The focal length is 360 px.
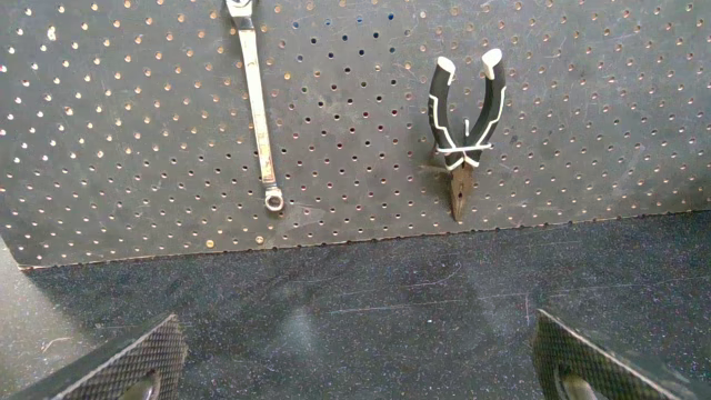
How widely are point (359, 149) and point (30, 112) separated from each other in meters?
0.294

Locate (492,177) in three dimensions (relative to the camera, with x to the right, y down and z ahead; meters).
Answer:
(0.142, -0.023, 0.352)

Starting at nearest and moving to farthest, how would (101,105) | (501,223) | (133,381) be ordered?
(133,381) → (101,105) → (501,223)

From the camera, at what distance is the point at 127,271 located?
367 mm

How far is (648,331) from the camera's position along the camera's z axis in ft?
0.847

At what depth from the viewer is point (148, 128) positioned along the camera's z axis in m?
0.324

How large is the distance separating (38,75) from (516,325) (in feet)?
1.445

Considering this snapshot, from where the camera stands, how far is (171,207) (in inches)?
14.10

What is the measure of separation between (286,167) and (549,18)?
259 millimetres

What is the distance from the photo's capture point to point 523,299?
29.3 centimetres

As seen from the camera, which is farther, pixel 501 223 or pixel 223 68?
pixel 501 223

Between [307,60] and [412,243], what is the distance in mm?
203

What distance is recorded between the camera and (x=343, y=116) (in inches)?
12.75

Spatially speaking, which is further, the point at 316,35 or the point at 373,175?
the point at 373,175

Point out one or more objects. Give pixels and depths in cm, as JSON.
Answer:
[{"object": "black-and-white-handled pliers", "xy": [442, 110], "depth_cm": 28.1}, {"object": "long silver wrench", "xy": [257, 106], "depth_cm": 31.3}]

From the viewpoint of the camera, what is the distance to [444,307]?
0.963 ft

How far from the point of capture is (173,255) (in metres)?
0.382

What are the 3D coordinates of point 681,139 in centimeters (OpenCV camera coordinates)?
(31.5, -5.8, 33.7)
